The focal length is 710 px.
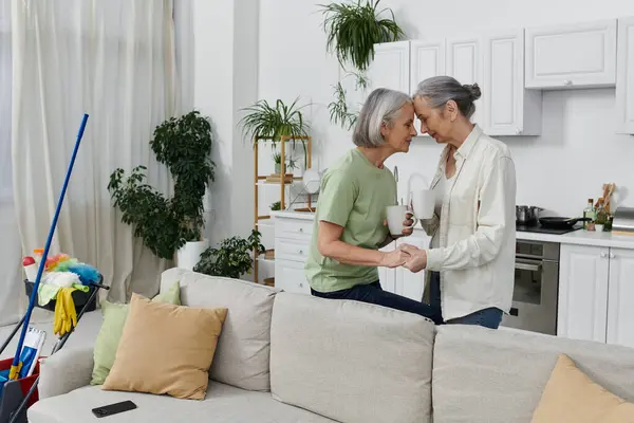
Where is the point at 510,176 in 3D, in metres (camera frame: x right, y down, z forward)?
(0.65, -0.12, 2.38)

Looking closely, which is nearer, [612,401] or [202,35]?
[612,401]

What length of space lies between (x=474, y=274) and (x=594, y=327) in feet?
7.11

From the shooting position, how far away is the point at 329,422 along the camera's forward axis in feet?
8.20

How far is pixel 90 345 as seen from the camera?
10.00 feet

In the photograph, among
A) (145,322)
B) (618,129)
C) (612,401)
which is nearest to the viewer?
(612,401)

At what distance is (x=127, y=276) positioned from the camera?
6148 mm

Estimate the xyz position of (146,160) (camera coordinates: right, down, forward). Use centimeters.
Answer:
(-151, -45, 630)

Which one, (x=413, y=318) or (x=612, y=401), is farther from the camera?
(x=413, y=318)

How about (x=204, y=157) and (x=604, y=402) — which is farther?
(x=204, y=157)

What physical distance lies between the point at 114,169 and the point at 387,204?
156 inches

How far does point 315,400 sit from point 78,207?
3876mm

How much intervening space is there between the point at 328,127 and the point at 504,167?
377cm

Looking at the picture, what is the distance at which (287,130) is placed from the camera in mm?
5879

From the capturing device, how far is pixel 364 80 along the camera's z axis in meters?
5.45

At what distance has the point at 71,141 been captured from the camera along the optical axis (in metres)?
5.73

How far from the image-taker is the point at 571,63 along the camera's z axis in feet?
14.3

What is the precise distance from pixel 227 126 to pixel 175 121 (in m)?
0.51

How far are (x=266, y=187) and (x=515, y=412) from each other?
4.49 m

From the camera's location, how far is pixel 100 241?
6.01 metres

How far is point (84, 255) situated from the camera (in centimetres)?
589

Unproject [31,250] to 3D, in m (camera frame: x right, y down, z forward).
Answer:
(-2.21, 0.30, 5.49)

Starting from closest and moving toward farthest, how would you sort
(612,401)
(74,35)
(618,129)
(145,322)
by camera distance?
1. (612,401)
2. (145,322)
3. (618,129)
4. (74,35)
